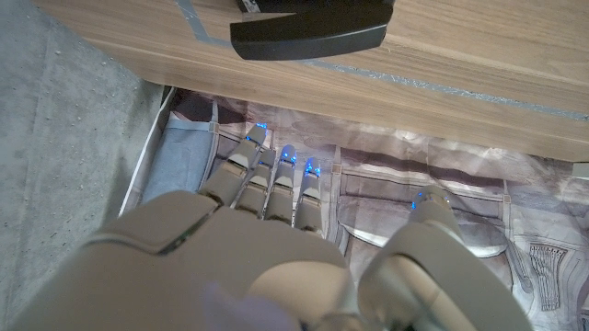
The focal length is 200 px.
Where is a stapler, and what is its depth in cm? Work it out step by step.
Location: (308, 32)
Endpoints: (230, 30), (386, 30)
Size in the image = 386 - 230 = 156 px
Physical size ≈ 14.1 cm
Depth = focal length * physical size / size in the image = 200 * 14.1 / 156 = 18.1 cm
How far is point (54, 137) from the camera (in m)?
0.343
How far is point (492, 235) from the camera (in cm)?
61.4
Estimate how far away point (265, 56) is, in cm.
20.4
